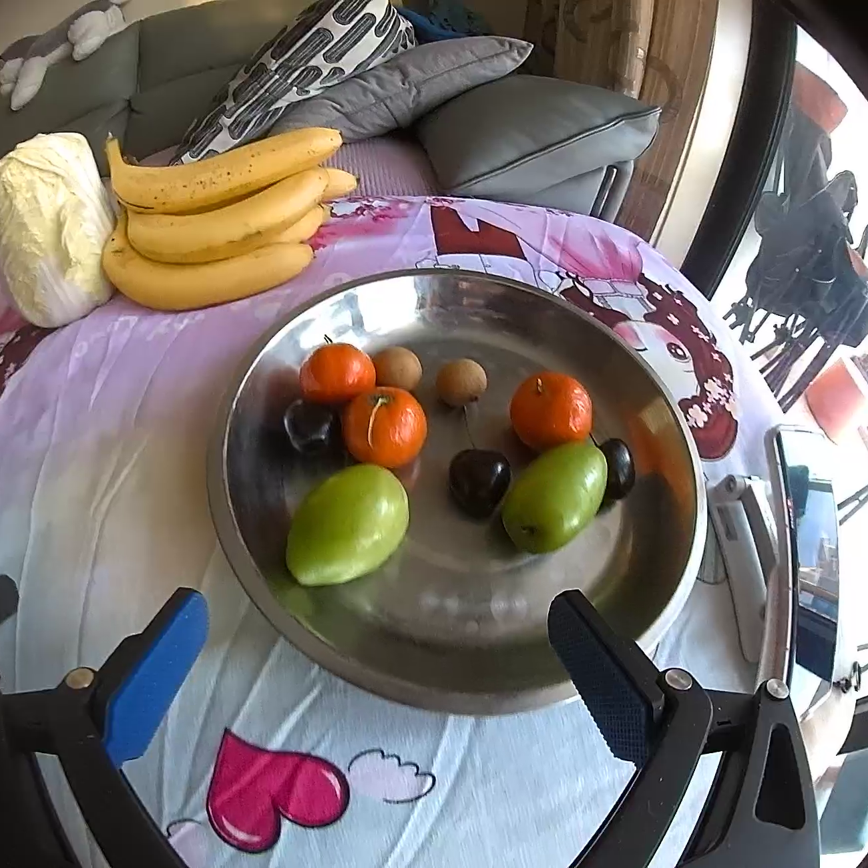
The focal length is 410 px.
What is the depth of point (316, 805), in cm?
11.2
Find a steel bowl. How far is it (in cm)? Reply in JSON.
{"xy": [443, 628], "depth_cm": 15.6}
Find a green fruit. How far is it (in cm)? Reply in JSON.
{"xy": [350, 523], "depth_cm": 14.8}
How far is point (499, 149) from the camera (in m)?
0.355
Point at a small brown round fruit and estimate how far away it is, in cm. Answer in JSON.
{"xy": [461, 381], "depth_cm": 20.1}
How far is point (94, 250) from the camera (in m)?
0.230
